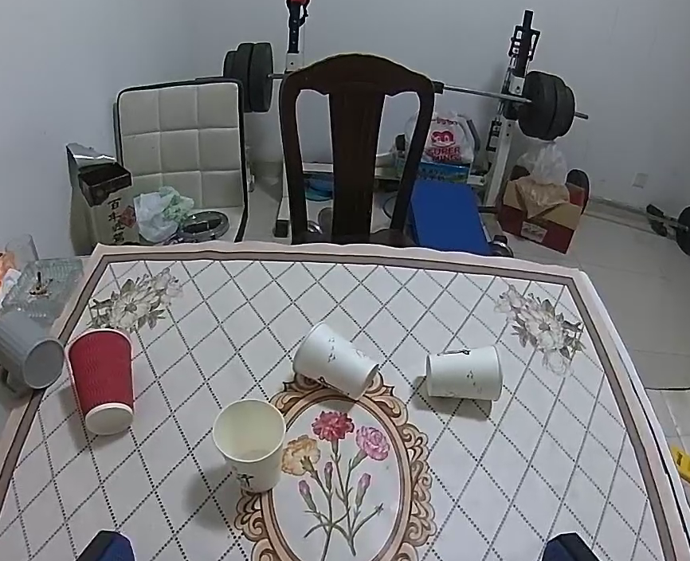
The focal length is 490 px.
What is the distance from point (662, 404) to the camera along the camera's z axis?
1016 millimetres

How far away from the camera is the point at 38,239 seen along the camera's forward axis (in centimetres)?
102.7

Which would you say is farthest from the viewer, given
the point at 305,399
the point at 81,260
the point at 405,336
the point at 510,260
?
the point at 510,260

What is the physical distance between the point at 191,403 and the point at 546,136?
2026 millimetres

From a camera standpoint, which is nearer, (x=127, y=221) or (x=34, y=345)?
(x=34, y=345)

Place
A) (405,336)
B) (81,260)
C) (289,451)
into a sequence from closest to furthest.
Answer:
(289,451)
(405,336)
(81,260)

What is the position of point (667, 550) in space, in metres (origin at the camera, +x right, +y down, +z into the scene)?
(0.406, 0.304, 0.440)

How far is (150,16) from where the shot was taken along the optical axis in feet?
5.040

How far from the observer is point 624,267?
228.4 centimetres

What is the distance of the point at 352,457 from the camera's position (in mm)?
533

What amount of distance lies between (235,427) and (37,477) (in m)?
0.278

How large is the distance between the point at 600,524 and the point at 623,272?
2.127 m

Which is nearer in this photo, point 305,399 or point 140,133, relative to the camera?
point 305,399

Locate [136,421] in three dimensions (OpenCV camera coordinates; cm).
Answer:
(-26.1, 16.5, 55.3)

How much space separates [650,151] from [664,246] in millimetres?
582

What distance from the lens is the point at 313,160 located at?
2.625m

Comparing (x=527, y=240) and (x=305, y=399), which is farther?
(x=527, y=240)

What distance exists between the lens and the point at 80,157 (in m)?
1.156

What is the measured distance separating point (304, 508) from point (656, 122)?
114.65 inches

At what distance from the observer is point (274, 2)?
2.029 m

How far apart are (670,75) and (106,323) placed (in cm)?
293.2

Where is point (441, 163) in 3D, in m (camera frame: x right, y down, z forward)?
(0.429, -0.543, 2.171)

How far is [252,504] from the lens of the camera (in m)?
0.477
